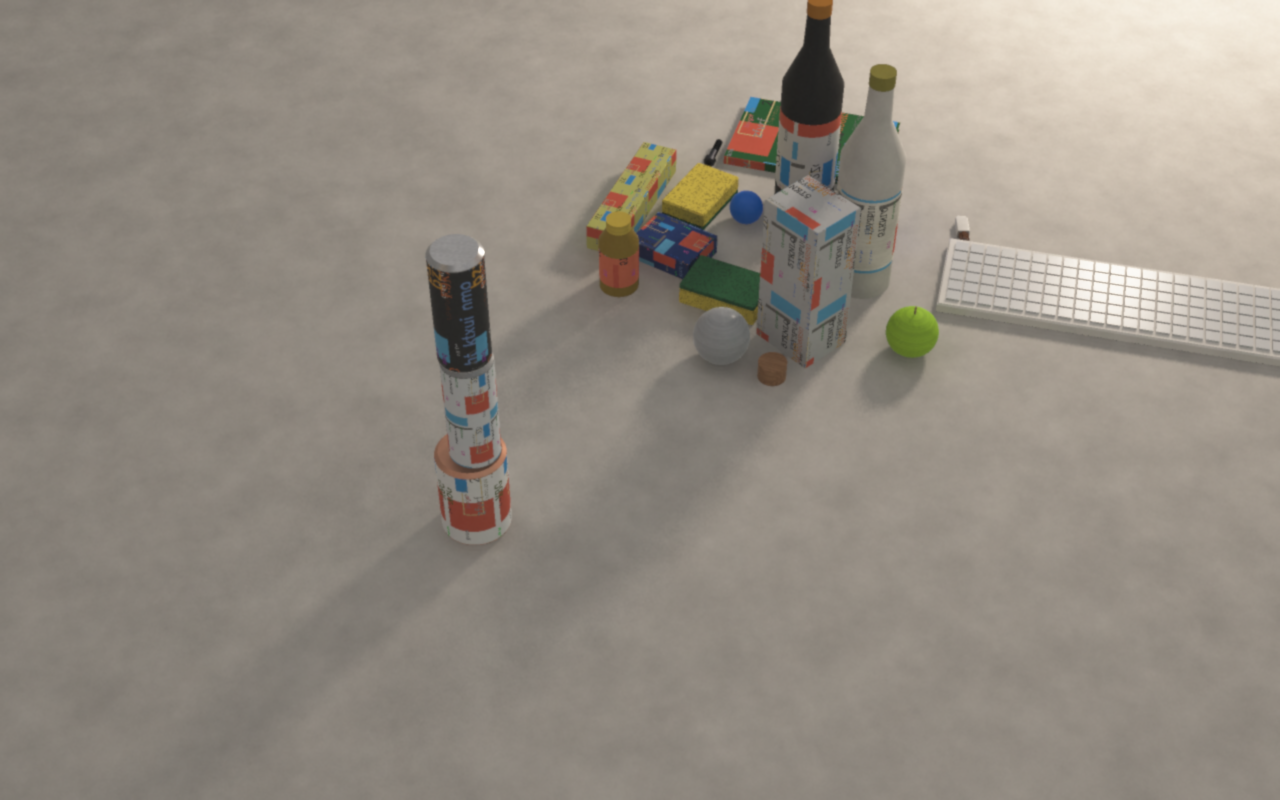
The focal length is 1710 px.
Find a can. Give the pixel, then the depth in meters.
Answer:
(459, 303), 1.565 meters

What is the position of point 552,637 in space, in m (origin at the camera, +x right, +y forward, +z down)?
(-0.088, 1.712, 0.238)

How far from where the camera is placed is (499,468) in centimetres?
173.6

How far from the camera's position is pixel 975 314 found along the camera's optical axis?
80.72 inches

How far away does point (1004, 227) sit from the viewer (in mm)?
2179

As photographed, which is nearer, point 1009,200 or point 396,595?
point 396,595

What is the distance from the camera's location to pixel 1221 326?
202.4 cm

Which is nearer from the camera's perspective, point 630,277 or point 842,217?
point 842,217

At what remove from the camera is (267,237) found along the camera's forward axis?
7.100 feet

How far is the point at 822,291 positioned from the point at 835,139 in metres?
0.280

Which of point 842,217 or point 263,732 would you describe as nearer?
point 263,732

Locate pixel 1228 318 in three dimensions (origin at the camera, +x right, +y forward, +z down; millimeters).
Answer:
(698, 2030, -97)

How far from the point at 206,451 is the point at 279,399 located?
107 millimetres

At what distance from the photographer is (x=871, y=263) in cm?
204.2

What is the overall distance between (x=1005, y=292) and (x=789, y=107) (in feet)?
1.129

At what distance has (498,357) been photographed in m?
2.006

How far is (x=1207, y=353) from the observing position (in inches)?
78.96

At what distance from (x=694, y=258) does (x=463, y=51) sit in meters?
0.594
